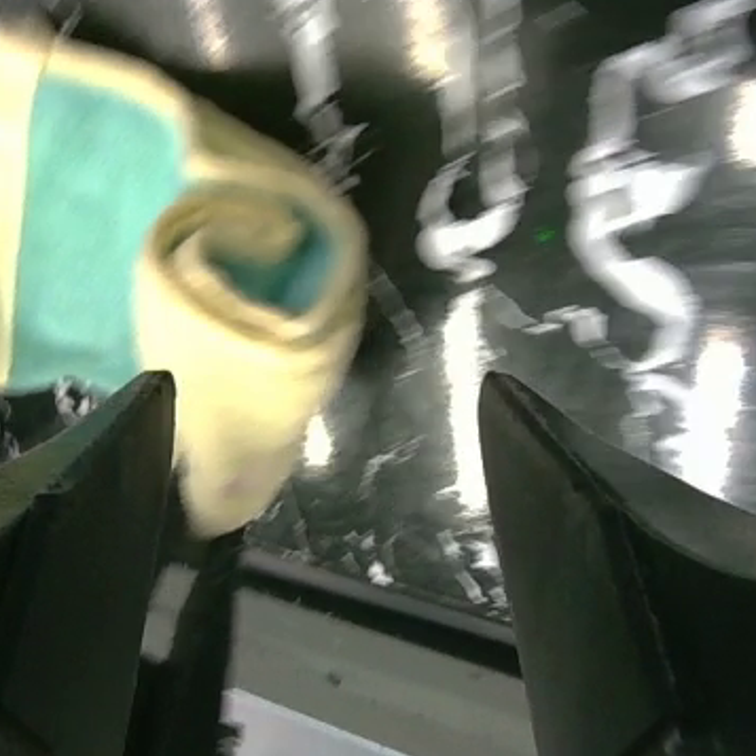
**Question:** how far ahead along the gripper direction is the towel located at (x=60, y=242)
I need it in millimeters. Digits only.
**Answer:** 85

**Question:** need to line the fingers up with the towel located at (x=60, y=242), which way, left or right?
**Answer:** left

